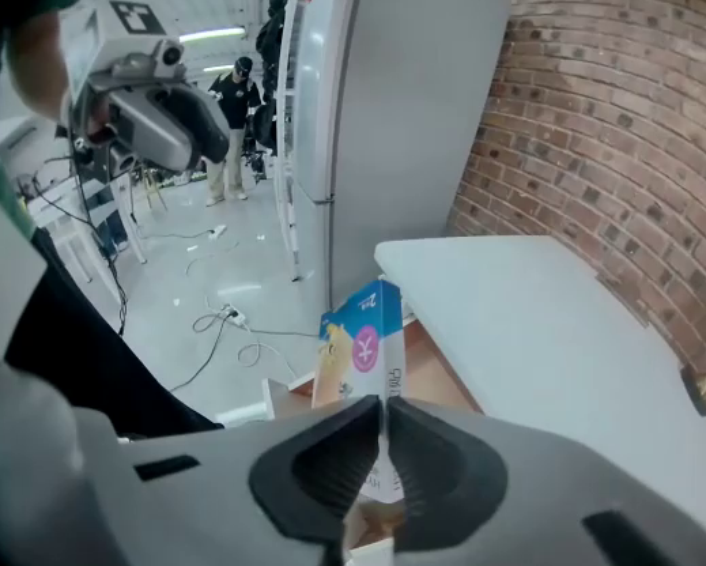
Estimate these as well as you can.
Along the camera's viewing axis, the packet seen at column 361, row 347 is 14 cm out.
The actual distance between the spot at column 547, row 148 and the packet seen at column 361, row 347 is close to 77 cm.
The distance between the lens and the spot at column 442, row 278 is 24 cm.
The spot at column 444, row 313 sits 20 cm from the camera.
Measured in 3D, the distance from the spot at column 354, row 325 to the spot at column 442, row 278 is 15 cm.
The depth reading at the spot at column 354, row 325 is 15 cm.
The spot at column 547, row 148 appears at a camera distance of 39 cm.
